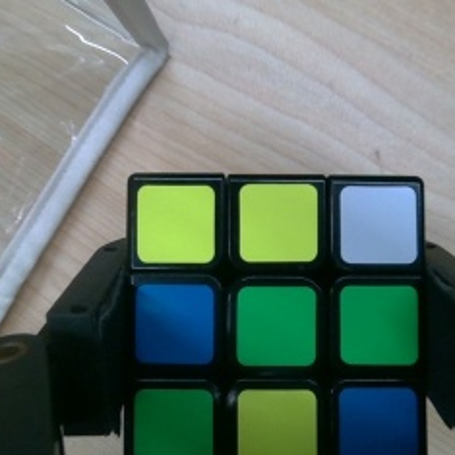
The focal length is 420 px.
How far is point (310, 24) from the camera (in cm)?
16.6
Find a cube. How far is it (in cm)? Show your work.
Pixel: (275, 320)
Edges: (237, 326), (314, 326)
Size in the image = 314 - 237 = 77 px
True size ≈ 1.5 cm
Distance from the camera = focal length × true size / size in the image = 420 × 1.5 / 77 = 8.2 cm
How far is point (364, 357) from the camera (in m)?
0.079
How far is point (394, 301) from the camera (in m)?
0.080
